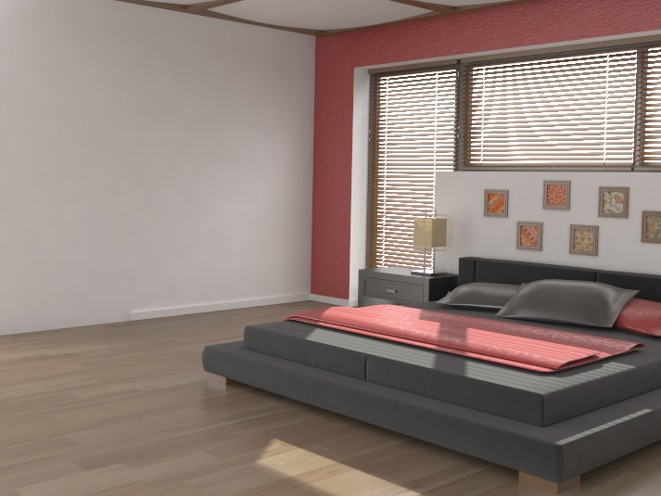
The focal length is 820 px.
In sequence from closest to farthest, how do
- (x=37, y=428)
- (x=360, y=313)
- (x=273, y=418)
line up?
1. (x=37, y=428)
2. (x=273, y=418)
3. (x=360, y=313)

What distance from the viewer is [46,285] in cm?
583

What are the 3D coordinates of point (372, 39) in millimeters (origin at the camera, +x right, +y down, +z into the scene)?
(355, -1778, 6967)

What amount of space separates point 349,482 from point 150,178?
3865 millimetres

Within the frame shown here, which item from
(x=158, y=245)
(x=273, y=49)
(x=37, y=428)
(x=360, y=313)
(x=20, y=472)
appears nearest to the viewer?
(x=20, y=472)

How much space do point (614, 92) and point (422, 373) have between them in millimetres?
2999

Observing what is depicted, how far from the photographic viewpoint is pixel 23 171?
18.5 feet

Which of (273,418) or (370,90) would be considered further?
(370,90)

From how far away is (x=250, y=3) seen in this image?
18.8 feet

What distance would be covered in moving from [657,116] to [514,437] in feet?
10.3

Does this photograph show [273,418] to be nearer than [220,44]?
Yes

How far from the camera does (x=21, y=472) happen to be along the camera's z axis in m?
3.07

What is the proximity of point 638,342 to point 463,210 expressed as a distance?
2.14 metres

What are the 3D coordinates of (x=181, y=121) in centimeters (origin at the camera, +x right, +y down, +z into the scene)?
(-120, -101, 652)

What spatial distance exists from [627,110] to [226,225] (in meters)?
3.24

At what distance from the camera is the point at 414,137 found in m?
7.00

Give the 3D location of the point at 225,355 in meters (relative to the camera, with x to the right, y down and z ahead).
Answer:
(-0.56, 0.57, 4.40)

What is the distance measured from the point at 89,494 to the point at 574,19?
175 inches

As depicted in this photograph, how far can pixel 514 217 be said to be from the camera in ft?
19.5

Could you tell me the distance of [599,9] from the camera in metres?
5.51

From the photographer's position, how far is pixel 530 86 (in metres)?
6.13

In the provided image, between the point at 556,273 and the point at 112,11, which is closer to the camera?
the point at 556,273

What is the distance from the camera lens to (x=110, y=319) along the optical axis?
6213mm
